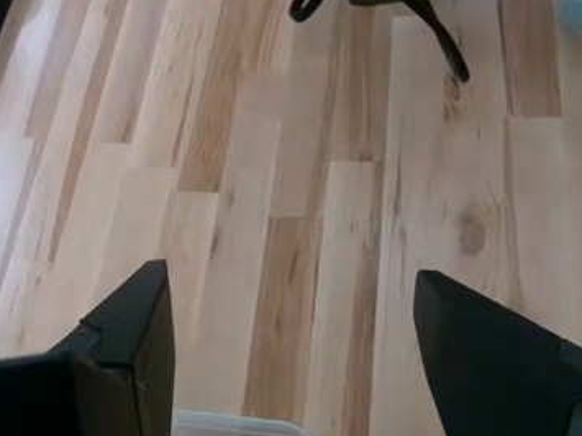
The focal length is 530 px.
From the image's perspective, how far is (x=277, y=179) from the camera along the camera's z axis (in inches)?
17.08

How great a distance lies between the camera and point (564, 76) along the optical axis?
0.419m

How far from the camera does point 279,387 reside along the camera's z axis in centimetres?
37.6

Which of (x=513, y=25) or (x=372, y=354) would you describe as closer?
(x=372, y=354)

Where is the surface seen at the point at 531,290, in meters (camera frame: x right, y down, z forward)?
(0.166, 0.050, 0.367)

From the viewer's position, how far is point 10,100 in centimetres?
51.8

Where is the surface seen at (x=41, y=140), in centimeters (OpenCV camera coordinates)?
(-23.4, -7.3, 49.4)

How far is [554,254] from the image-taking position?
37.2 centimetres

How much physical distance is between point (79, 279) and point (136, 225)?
64mm

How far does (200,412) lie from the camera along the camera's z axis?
14.88 inches

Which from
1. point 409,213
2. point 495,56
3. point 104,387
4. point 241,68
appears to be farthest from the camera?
point 241,68

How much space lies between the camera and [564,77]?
0.419 metres

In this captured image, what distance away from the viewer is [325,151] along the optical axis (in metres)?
0.435

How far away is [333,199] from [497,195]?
0.122 metres

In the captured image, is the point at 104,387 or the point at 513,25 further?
the point at 513,25

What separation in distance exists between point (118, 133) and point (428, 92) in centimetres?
27.5

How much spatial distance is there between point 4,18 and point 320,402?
514 millimetres

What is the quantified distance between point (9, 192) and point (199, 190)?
18.4cm

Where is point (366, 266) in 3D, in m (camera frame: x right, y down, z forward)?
(0.056, 0.036, 0.395)

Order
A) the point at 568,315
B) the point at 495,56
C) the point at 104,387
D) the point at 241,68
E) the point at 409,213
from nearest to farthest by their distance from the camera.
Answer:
the point at 104,387 < the point at 568,315 < the point at 409,213 < the point at 495,56 < the point at 241,68

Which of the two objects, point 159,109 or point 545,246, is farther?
point 159,109

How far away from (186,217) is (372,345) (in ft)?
0.592

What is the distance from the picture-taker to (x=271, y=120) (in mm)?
455
